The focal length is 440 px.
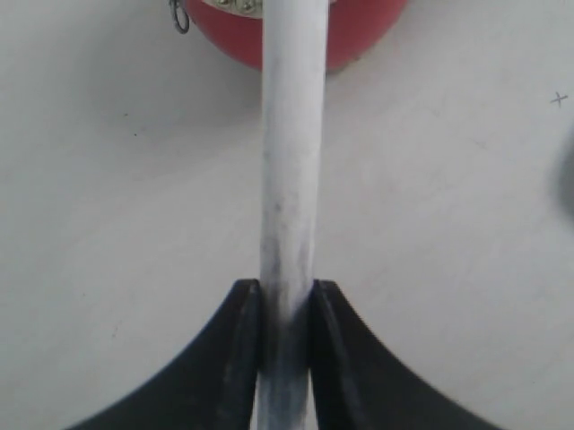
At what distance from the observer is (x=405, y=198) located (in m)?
0.279

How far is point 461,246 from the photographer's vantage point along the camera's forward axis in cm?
27.1

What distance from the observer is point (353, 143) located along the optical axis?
28.8 centimetres

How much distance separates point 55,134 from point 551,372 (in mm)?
365

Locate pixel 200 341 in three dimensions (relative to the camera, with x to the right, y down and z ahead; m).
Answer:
(-0.016, 0.028, 0.084)

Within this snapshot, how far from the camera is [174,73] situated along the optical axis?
31.7 centimetres

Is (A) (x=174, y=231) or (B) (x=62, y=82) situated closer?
(A) (x=174, y=231)

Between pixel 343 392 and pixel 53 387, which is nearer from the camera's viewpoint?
pixel 343 392

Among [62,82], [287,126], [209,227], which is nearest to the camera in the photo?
[287,126]

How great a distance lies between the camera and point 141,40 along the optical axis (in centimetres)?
32.4

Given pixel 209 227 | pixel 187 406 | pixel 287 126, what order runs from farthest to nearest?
pixel 209 227 → pixel 287 126 → pixel 187 406

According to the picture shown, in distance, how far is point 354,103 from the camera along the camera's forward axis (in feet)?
0.949

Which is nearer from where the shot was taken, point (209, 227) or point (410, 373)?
point (410, 373)

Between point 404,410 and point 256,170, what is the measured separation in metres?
0.244

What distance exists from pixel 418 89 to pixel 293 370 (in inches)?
8.82

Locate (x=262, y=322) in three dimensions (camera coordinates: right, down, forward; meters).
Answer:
(-0.005, 0.030, 0.104)

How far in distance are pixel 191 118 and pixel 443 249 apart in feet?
0.622

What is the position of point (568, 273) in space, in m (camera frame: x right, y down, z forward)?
(0.164, 0.046, 0.259)

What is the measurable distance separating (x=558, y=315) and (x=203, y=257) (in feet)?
0.725

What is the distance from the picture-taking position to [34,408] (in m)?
0.323

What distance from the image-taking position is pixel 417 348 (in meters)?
0.273

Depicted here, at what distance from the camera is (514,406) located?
260 millimetres

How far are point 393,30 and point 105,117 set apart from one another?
0.692ft
